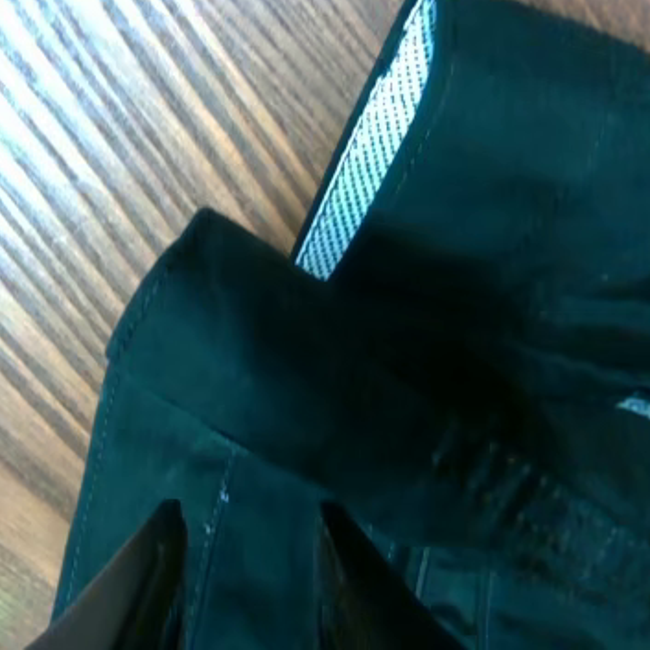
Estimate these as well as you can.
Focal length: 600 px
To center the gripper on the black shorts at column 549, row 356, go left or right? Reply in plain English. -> Looks like right.
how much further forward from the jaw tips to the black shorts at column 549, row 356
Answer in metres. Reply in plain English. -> About 0.056 m along the axis.
